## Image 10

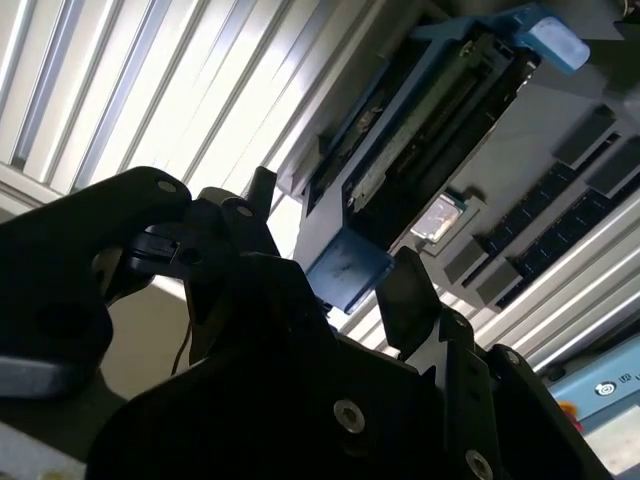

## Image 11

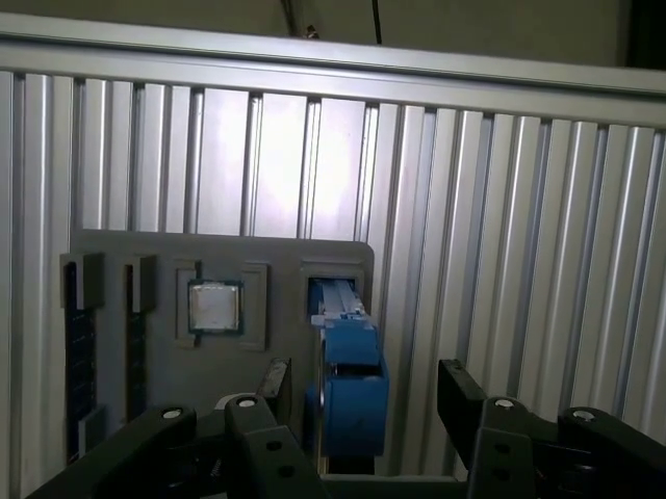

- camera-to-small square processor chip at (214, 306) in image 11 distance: 269 millimeters
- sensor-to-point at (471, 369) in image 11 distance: 294 millimeters
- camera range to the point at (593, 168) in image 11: 283 millimeters
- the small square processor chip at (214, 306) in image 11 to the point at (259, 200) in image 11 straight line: 77 millimeters
